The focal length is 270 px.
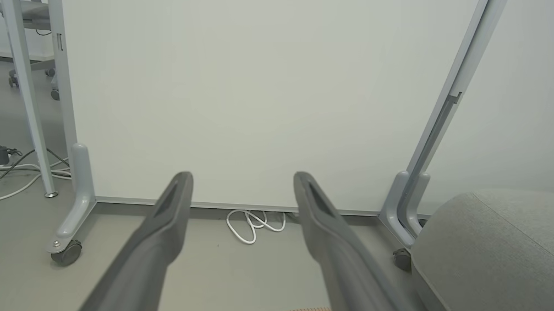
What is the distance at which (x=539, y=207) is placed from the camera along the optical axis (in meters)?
0.54

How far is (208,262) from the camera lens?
705 mm

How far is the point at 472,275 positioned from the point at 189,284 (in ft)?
1.98

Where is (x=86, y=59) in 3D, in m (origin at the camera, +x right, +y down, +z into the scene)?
(-0.442, -0.225, 0.583)

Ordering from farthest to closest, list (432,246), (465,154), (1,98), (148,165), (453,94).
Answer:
(1,98)
(465,154)
(453,94)
(148,165)
(432,246)

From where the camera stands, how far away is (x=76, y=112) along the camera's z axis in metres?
0.63

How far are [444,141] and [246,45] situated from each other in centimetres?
67.0

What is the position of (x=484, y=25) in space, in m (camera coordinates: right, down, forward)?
(0.535, -0.336, 0.724)

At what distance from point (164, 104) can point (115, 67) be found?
0.449 feet

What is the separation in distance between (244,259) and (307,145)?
1.212ft

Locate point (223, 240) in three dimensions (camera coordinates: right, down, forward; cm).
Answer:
(-16.0, 25.6, 79.1)

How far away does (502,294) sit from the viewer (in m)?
0.47

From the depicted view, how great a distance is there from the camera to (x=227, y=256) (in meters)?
0.74

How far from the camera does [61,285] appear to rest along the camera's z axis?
0.55 meters

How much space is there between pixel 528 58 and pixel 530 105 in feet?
0.51

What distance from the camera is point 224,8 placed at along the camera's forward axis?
23.48 inches

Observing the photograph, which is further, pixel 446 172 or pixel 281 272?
pixel 446 172

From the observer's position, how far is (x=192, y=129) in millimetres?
706

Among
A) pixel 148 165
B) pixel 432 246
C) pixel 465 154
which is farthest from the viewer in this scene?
pixel 465 154

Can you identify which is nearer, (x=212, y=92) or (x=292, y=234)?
(x=212, y=92)

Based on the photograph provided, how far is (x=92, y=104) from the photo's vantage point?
2.065 feet

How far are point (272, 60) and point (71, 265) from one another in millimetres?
710

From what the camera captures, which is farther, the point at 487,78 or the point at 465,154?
the point at 465,154
